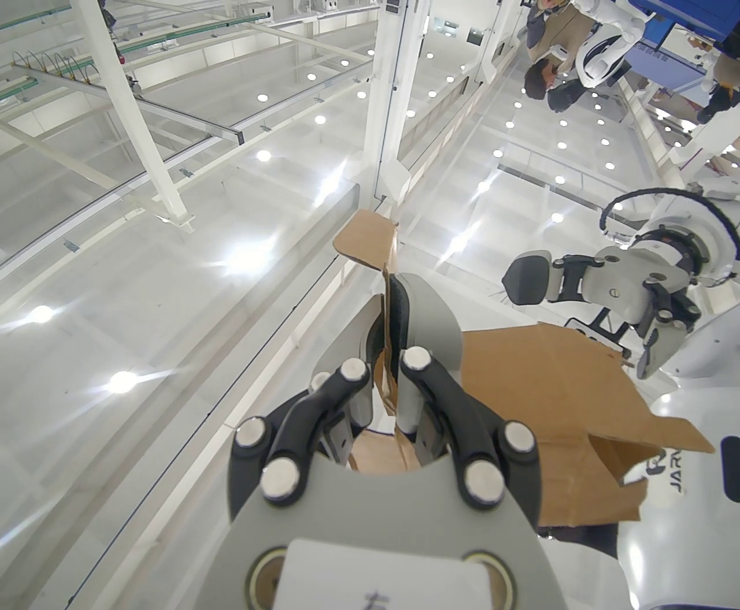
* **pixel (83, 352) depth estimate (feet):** 10.5
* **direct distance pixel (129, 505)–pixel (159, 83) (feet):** 20.8
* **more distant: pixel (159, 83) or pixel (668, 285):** pixel (159, 83)
